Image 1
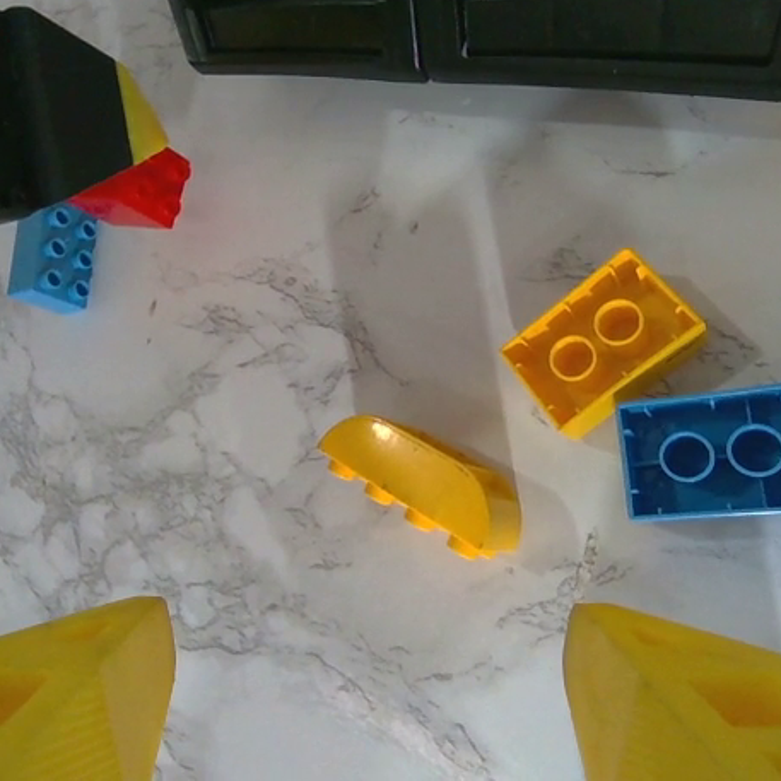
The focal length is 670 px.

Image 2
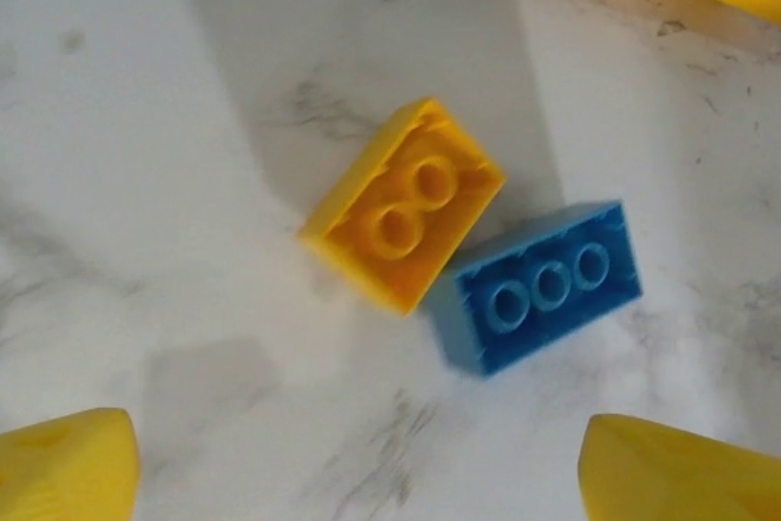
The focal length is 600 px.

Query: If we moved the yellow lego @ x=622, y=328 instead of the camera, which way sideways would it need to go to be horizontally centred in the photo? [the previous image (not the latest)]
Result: Left.
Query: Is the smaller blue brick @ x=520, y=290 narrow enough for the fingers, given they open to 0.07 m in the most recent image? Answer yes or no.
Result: Yes.
